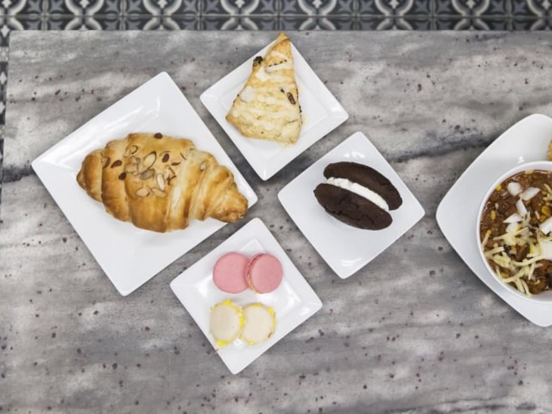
The straight-line distance between the white square plate with croissant at pixel <144, 182> and the square white plate at pixel <90, 214> is 0.093 m.
The croissant flaky crust at pixel <160, 183> and the triangular scone at pixel <269, 97> sit about 0.164 m from each other.
The distance separating point <277, 268> and point <284, 95> is roughly 0.204 m.
The segment joining point <90, 69> and point <199, 167> has a length of 0.189 m.
The estimated depth of the square white plate at pixel <90, 214> from the camera is 1.209 m.
The white square plate with croissant at pixel <144, 182> has a depth from the camera of 1.163 m.
